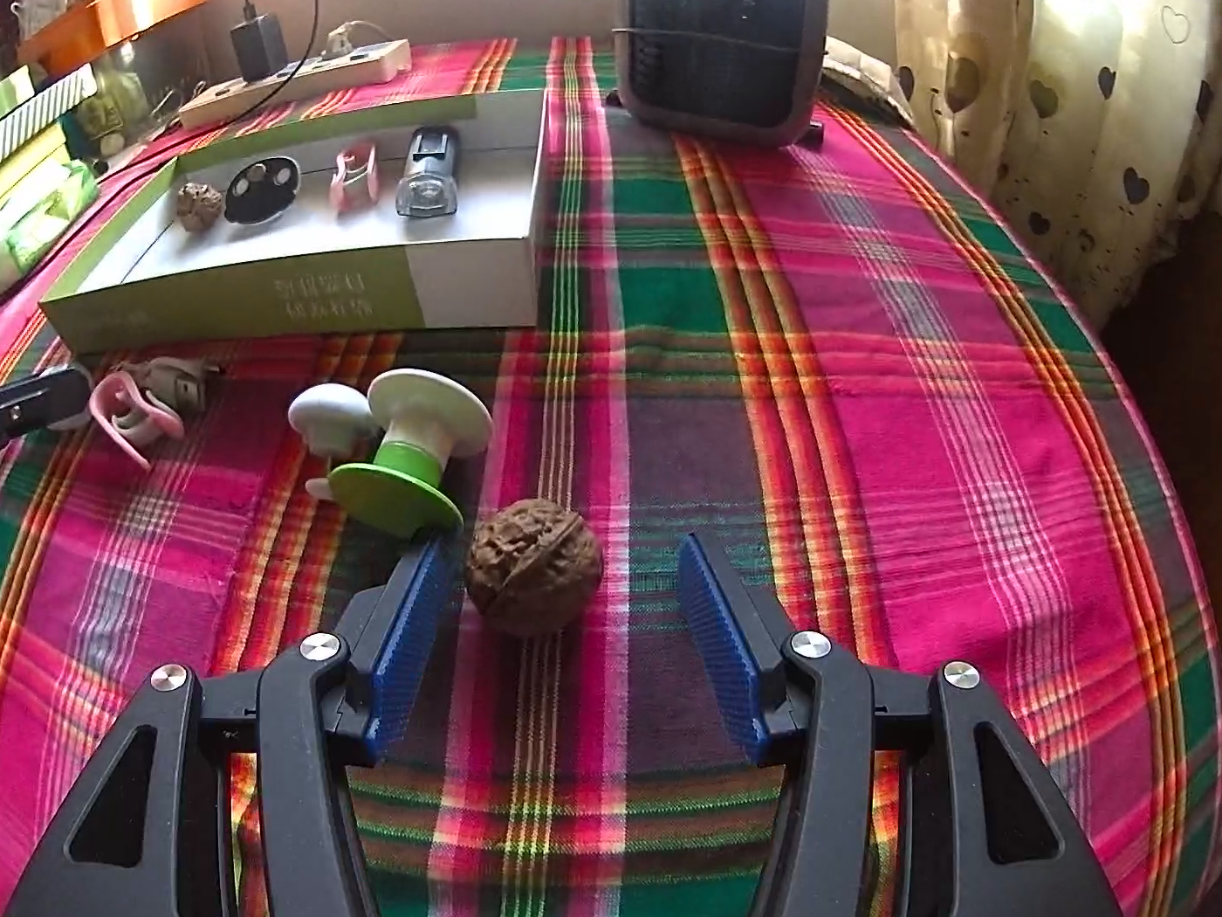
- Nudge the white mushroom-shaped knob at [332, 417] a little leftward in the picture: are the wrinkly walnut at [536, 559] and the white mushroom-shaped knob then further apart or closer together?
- Further apart
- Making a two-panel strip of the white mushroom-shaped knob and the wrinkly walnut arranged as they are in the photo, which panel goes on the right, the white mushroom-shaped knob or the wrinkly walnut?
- The wrinkly walnut
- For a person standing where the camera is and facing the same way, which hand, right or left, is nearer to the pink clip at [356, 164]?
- Left
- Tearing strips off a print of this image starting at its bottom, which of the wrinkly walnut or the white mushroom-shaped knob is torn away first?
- The wrinkly walnut
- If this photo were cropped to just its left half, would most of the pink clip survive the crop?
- Yes
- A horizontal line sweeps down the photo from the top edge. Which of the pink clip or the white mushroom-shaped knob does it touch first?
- The pink clip
